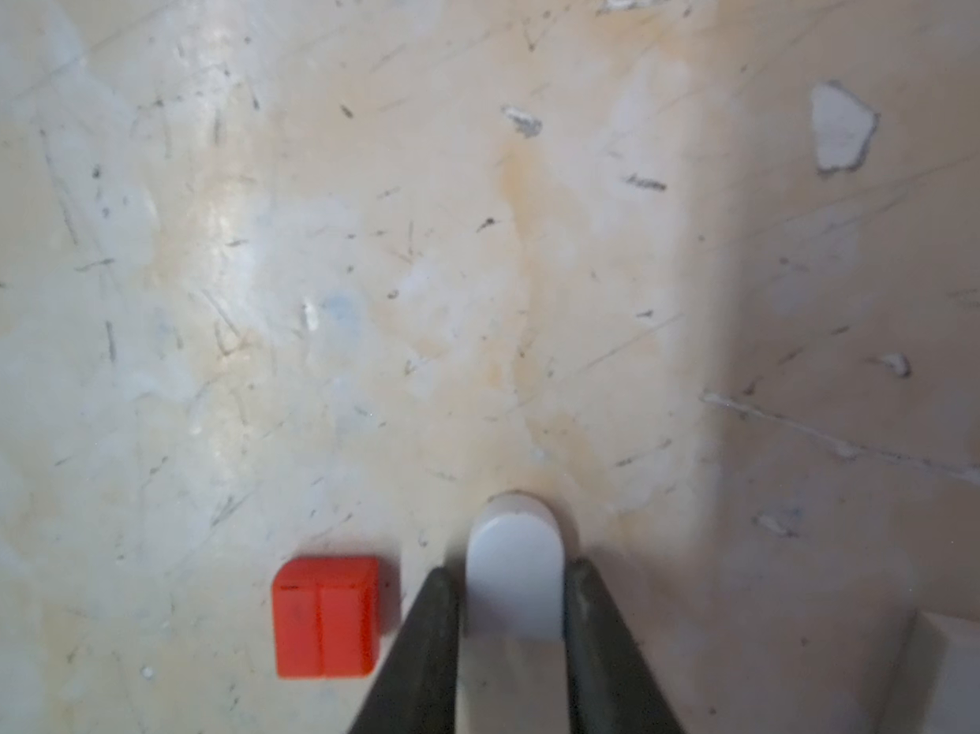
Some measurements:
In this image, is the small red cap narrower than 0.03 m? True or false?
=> true
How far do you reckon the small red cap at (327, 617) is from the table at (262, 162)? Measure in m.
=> about 0.072 m
